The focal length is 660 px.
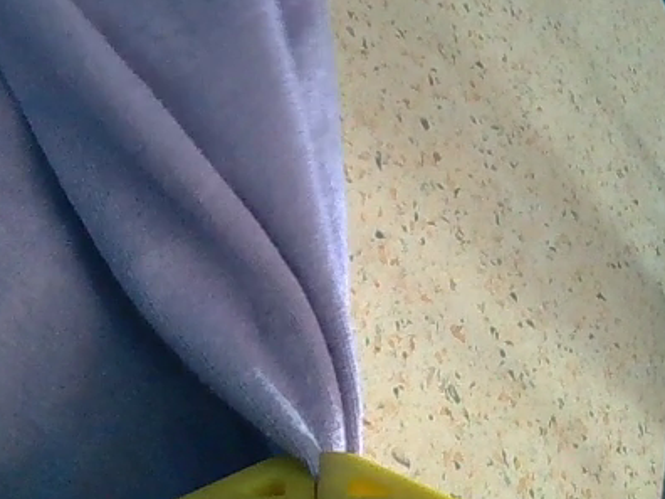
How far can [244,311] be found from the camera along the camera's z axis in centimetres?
10.9

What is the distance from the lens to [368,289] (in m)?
0.151

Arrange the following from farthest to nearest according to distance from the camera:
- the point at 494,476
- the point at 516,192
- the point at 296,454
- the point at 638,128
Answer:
the point at 638,128
the point at 516,192
the point at 494,476
the point at 296,454

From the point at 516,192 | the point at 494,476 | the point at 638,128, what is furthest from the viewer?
the point at 638,128

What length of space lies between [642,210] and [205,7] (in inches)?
9.27

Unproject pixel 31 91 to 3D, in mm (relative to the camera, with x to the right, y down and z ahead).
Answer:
(-49, -26, 104)

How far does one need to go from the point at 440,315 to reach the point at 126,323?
8.7 cm

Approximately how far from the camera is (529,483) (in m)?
0.174

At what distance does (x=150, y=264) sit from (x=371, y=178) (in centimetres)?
7.3

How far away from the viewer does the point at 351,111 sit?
6.54 inches

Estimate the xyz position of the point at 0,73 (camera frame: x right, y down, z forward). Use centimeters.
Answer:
(-5.4, -2.9, 10.4)

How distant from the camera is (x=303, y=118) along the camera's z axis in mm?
131

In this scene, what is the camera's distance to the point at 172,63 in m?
0.119

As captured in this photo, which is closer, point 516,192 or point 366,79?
point 366,79

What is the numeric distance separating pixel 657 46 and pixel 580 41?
0.424ft

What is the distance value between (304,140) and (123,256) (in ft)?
0.139

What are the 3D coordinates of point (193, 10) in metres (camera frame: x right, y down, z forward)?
(-0.027, -0.046, 0.124)

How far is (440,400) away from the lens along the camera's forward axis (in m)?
0.157

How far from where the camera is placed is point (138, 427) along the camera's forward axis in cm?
10.2

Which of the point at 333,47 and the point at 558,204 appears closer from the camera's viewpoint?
the point at 333,47

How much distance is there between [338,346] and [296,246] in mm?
19

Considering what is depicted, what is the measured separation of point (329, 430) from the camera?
0.341 ft

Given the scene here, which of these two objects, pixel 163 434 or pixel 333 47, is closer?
pixel 163 434
